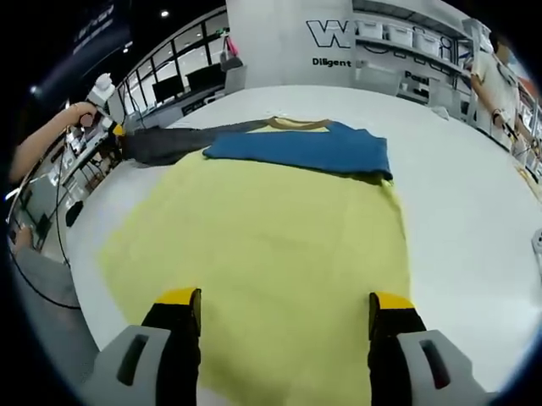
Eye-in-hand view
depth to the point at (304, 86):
77.2 cm.
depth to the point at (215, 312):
11.5 cm.
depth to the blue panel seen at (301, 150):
25.2 cm.
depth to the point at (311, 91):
63.9 cm.
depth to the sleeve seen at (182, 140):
32.8 cm.
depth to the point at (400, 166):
21.7 cm.
